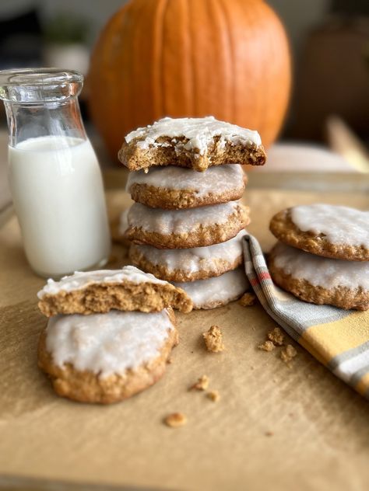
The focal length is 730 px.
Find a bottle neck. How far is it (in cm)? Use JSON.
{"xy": [43, 120], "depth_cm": 45.2}
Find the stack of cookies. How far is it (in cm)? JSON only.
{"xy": [189, 203], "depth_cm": 42.0}
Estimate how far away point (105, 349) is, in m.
0.38
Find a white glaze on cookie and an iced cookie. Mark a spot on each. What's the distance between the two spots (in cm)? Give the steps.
White glaze on cookie: at (192, 134), depth ≈ 42.0 cm
Iced cookie: at (110, 294), depth ≈ 39.5 cm
Offset in the image plane ≈ 10.1 cm
Depth offset = 42.0 − 39.5 = 2.5 cm
Distance = √(offset in the image plane² + depth offset²) = √(10.1² + 2.5²) = 10.4 cm
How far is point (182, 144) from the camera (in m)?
0.42
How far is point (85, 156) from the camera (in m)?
0.47
